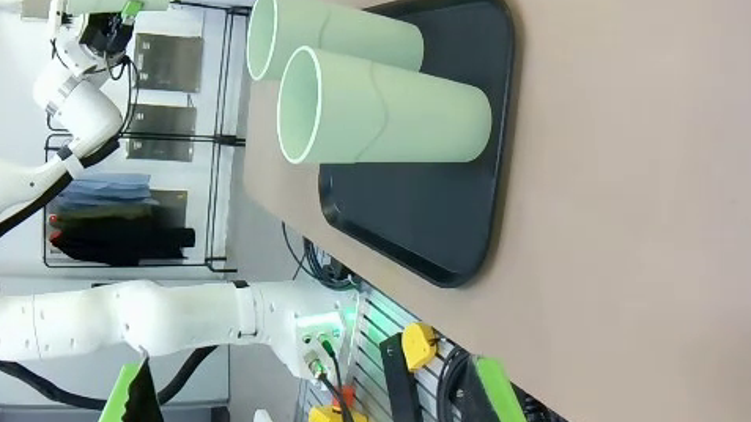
Could a parallel gripper set to 50 mm close around the mint-green cup at (350,109)? (Y/N) N
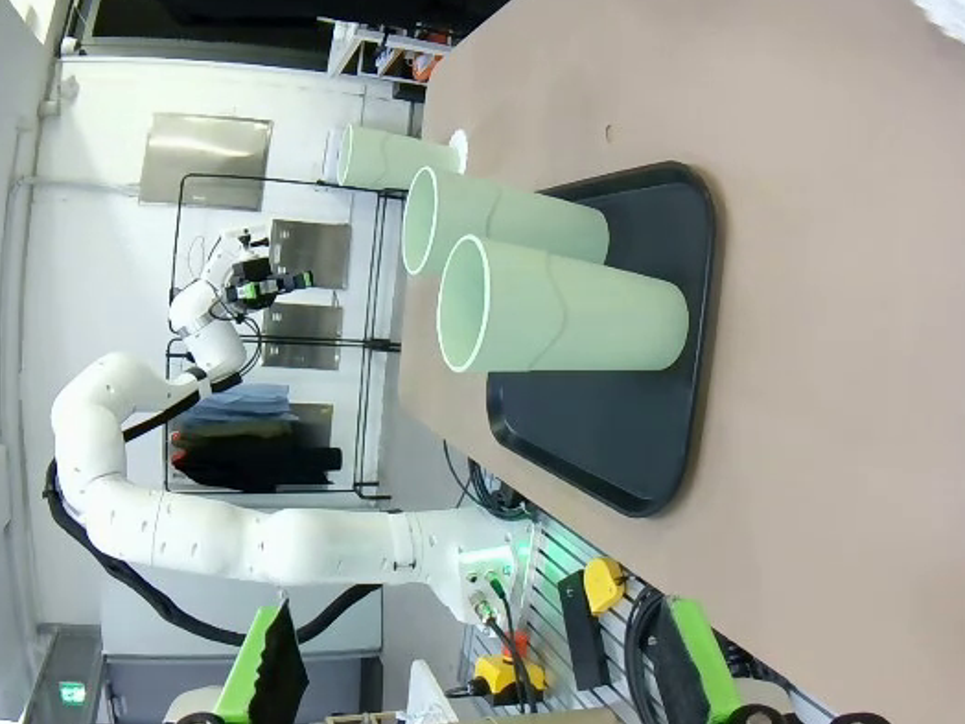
Could a parallel gripper set to 50 mm close around the cup at (520,308)? (Y/N) N
